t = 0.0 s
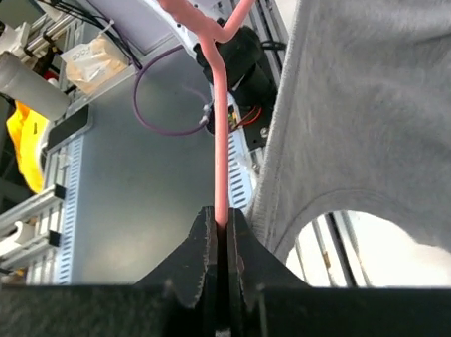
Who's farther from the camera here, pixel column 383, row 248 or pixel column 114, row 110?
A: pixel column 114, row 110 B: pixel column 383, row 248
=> A
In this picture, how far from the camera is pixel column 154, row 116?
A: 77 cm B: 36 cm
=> A
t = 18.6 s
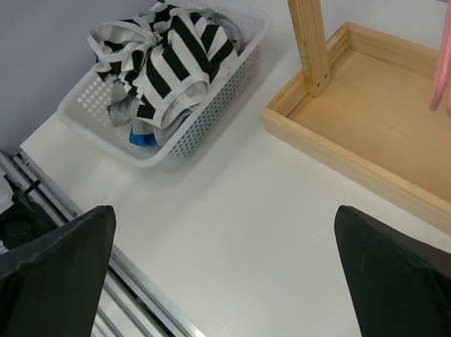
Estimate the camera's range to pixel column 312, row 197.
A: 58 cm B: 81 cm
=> A
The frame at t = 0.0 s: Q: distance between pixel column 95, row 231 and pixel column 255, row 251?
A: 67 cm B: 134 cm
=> A
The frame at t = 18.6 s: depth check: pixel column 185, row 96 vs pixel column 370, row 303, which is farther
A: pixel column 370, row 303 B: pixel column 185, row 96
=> B
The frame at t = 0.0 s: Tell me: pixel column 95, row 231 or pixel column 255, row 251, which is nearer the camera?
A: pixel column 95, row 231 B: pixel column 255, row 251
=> B
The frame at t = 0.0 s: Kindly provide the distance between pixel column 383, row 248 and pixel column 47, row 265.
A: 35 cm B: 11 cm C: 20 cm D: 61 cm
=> D
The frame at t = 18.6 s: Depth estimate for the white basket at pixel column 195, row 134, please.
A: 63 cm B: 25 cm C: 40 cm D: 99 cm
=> A
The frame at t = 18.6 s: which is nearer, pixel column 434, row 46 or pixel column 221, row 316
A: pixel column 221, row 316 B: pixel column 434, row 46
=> A
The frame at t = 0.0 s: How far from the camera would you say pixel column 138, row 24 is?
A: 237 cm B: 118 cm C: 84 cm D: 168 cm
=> C
